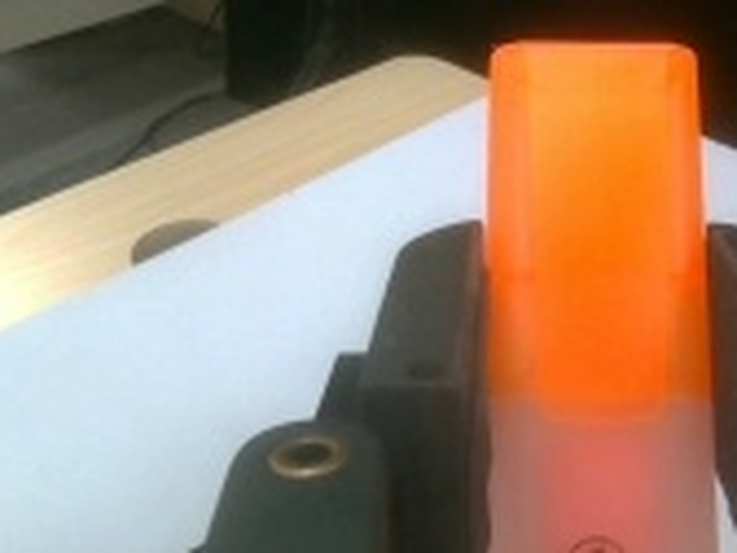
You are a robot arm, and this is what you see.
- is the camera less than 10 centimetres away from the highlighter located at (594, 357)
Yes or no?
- yes
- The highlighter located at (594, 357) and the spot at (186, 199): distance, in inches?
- approx. 16.9 inches
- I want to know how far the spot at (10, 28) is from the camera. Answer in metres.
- approx. 1.557 metres
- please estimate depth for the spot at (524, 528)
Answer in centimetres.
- approx. 8.2 centimetres
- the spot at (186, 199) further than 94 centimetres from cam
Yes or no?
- no
